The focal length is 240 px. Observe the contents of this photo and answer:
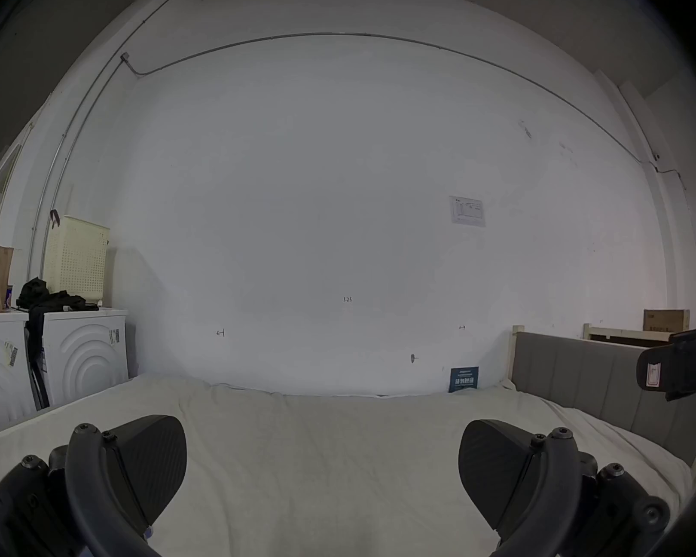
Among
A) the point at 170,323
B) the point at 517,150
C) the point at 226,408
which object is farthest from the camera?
the point at 517,150

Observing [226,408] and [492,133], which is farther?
[492,133]

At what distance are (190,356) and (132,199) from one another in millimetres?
1152

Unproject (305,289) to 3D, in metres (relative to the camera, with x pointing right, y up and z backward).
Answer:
(-0.205, -0.054, -1.163)

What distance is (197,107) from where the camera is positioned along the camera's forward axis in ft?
4.115

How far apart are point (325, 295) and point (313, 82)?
1417 mm

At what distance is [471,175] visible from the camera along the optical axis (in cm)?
128.9

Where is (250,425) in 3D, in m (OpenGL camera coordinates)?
(-0.316, -0.483, -0.662)

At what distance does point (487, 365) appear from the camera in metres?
1.170

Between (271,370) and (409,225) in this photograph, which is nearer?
(271,370)

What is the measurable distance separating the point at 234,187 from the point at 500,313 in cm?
163.3

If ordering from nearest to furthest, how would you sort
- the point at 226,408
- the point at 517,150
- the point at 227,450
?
1. the point at 227,450
2. the point at 226,408
3. the point at 517,150

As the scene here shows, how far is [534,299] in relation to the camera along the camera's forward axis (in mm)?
1230

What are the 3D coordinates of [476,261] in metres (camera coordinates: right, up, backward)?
(0.705, 0.102, -1.232)

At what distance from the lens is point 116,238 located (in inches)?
44.73

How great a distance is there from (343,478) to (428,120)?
1794 millimetres

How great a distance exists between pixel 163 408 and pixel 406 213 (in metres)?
1.397

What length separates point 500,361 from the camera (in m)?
1.173

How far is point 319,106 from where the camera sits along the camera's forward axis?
1.284 metres

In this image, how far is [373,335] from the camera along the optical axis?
1155 mm

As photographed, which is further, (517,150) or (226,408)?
(517,150)

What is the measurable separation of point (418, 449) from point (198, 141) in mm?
1927

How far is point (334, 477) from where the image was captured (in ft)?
1.493
